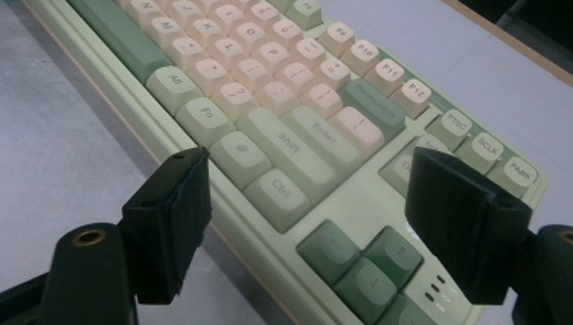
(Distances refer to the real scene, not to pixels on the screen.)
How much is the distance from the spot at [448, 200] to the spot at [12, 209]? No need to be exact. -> ~15 cm
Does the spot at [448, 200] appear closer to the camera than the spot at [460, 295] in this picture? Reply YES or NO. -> YES
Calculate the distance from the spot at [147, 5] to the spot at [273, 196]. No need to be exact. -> ~13 cm
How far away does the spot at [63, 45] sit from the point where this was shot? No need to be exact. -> ~17 cm
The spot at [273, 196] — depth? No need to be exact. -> ~13 cm
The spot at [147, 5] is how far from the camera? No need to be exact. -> ~18 cm
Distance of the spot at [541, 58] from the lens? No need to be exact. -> ~41 cm
